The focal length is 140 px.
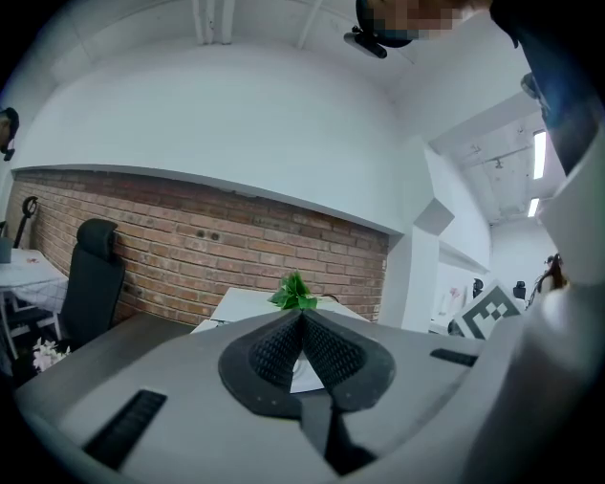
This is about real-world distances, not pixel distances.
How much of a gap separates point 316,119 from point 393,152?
2.047 ft

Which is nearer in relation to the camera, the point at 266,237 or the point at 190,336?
the point at 190,336

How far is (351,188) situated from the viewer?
69.2cm

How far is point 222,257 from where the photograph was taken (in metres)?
0.600

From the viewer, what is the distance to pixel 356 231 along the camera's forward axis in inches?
33.39

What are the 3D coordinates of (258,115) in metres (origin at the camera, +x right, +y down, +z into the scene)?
(-0.219, -0.631, 0.562)

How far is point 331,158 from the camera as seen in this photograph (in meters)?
0.669

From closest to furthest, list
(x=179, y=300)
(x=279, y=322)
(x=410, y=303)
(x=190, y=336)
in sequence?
(x=190, y=336)
(x=279, y=322)
(x=179, y=300)
(x=410, y=303)

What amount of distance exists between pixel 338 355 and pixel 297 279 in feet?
1.100

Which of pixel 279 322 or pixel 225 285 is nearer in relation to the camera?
pixel 279 322

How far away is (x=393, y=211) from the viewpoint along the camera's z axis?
31.06 inches

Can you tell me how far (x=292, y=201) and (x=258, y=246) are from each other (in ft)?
0.860

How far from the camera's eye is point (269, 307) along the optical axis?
15.24 inches

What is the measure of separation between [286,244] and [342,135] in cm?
70.9

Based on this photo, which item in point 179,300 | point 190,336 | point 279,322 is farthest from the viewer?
point 179,300

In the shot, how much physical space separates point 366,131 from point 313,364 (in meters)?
1.176

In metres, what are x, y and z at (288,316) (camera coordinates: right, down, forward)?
(-0.010, 0.054, 0.097)

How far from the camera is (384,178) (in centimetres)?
79.2

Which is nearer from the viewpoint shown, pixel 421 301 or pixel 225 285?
pixel 225 285

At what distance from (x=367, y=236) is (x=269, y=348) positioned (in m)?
0.921

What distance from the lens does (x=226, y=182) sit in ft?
1.711

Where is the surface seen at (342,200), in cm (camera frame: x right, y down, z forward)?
(19.5, -20.2, 66.9)

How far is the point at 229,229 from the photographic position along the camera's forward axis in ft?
2.034
